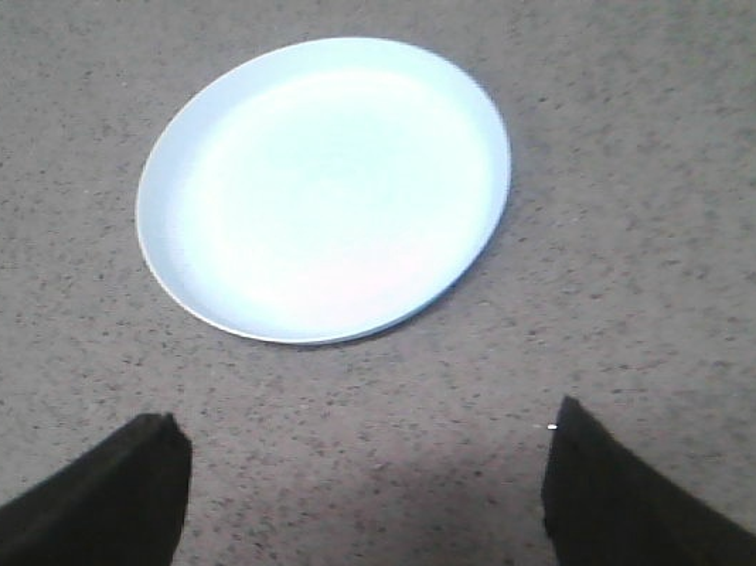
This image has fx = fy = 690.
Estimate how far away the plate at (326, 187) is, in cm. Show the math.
Actual size ≈ 18.2 cm
Opposite edges: (139, 191), (507, 191)
Size in the image = 507 − 139 = 368 px
Depth = focal length × actual size ÷ size in the image = 690 × 18.2 ÷ 368 = 34.1 cm
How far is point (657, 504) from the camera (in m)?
0.09
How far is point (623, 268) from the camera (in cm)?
30.5
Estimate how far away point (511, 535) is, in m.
0.26
